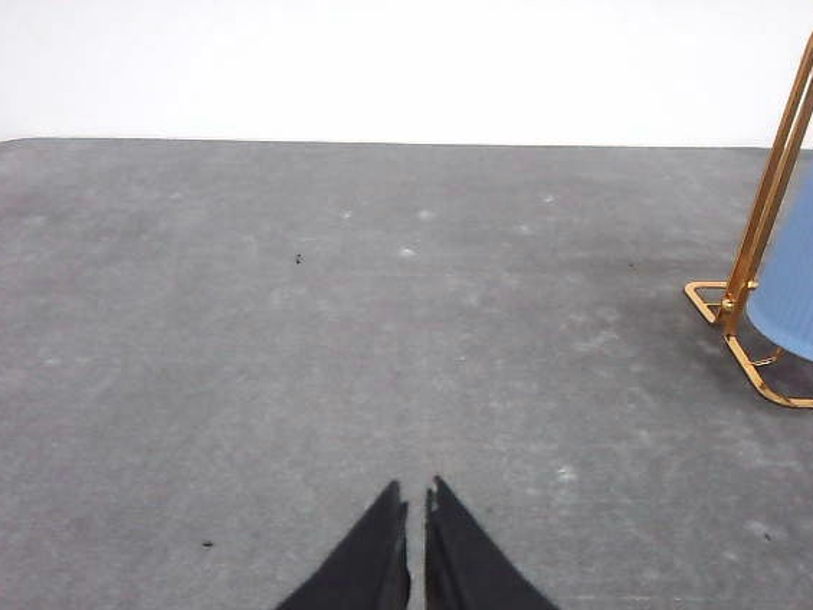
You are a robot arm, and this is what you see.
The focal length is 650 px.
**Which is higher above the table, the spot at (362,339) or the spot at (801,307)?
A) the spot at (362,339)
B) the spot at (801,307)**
B) the spot at (801,307)

